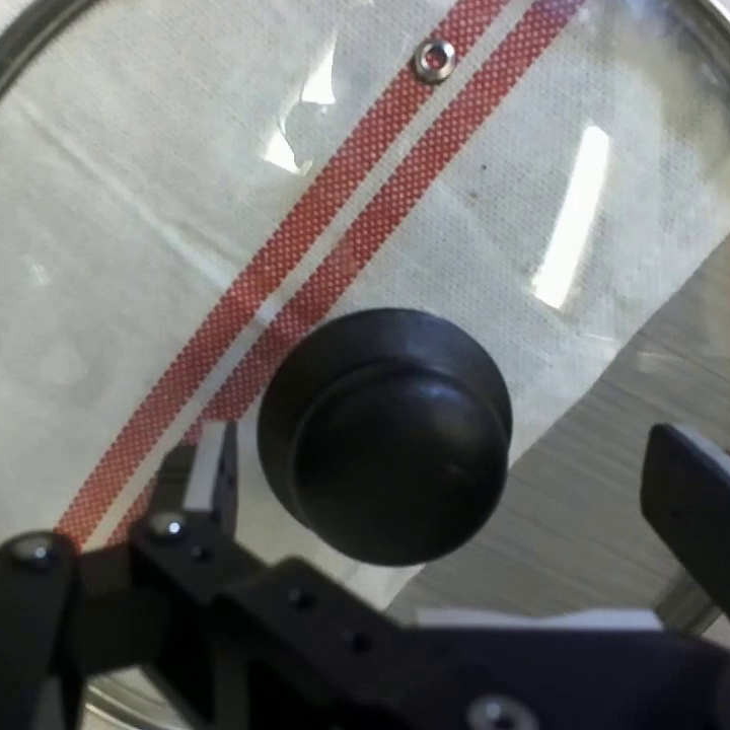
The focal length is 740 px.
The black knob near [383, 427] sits 16.3 cm from the camera.
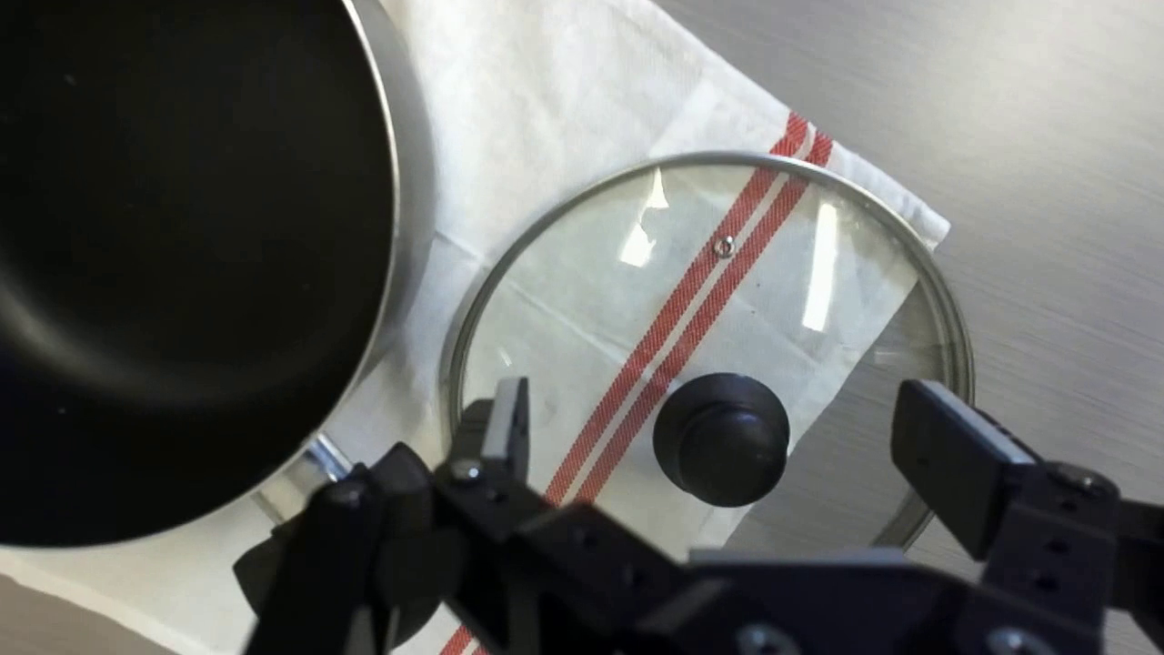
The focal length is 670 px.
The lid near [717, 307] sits 31.6 cm from the camera.
